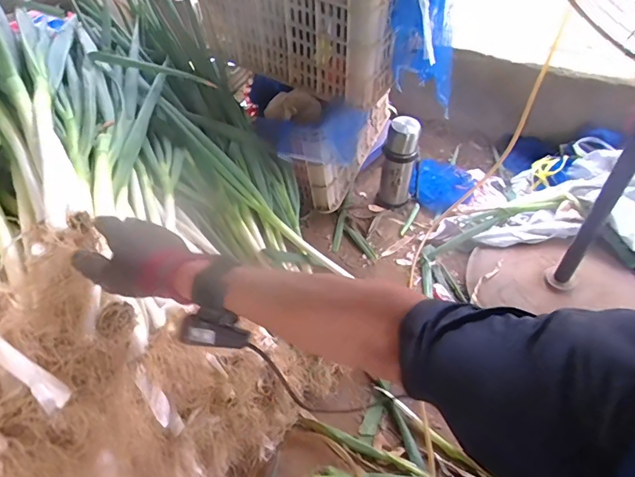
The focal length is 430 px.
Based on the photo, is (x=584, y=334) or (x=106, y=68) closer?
(x=584, y=334)

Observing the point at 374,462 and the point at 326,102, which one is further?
the point at 326,102

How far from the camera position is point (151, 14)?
1085 mm

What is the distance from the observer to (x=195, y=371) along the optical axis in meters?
0.654

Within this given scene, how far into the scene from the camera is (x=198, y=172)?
40.82 inches

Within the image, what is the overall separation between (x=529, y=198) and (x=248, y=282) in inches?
43.40

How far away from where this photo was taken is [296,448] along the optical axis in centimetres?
92.3

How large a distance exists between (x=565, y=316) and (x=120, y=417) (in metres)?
0.492

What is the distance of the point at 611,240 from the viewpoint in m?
1.087

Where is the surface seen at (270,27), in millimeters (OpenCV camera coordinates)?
(-114, -511, 1041)

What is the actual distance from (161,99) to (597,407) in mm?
984

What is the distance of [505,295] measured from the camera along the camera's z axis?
42.79 inches

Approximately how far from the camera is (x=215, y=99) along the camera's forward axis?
104.9 cm

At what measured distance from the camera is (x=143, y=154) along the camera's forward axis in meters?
0.929

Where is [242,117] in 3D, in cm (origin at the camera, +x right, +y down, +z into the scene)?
(-18.5, -30.0, 106.1)

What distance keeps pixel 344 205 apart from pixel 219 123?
492 millimetres

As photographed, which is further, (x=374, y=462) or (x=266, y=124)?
(x=266, y=124)

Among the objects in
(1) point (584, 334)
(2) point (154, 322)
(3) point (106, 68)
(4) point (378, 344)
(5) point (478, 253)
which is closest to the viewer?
(1) point (584, 334)

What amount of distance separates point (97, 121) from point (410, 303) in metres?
0.706

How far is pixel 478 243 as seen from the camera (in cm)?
121.4

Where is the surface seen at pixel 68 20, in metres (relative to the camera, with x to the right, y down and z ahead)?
(-0.584, -0.511, 1.006)

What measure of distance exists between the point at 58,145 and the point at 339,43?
0.605 meters

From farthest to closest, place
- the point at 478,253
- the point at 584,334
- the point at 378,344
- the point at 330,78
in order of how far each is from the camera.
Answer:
the point at 478,253 > the point at 330,78 > the point at 378,344 > the point at 584,334
